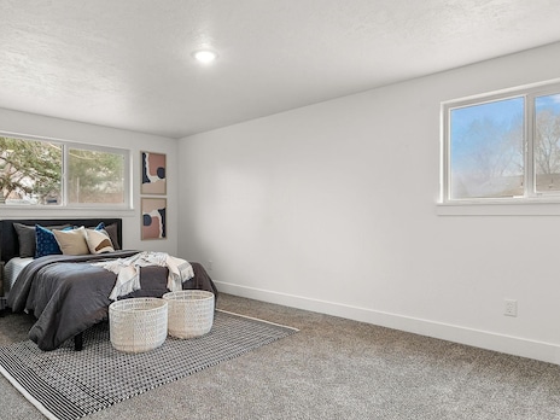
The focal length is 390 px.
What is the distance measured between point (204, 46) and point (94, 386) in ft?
7.97

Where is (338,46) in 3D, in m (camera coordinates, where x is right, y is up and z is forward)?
(0.42, 1.19, 2.96)

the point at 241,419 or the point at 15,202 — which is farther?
the point at 15,202

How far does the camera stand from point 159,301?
331 centimetres

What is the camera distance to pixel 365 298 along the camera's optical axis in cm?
398

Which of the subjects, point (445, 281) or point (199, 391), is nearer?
point (199, 391)

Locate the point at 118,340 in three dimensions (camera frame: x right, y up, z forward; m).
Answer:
(-1.23, -1.00, 2.84)

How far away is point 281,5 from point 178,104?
2.22 m

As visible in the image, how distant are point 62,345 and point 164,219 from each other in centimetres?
314

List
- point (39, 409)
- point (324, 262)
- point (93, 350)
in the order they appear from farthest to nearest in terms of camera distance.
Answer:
point (324, 262) > point (93, 350) > point (39, 409)

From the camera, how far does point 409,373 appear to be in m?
2.69

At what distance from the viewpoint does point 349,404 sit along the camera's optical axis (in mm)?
2211

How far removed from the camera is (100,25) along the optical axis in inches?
98.4

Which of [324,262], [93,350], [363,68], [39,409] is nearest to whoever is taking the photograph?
[39,409]

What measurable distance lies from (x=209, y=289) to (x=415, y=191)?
7.16 ft

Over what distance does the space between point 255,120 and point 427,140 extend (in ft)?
7.37

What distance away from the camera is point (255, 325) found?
374 cm

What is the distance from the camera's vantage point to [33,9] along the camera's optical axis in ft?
7.40

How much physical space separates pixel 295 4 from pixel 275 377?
2327 mm

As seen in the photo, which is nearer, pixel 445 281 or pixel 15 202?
pixel 445 281

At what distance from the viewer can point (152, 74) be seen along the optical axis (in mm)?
3369

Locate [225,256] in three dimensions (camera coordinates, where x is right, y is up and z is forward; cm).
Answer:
(-78, -66, 540)

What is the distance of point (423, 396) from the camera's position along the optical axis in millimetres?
2349
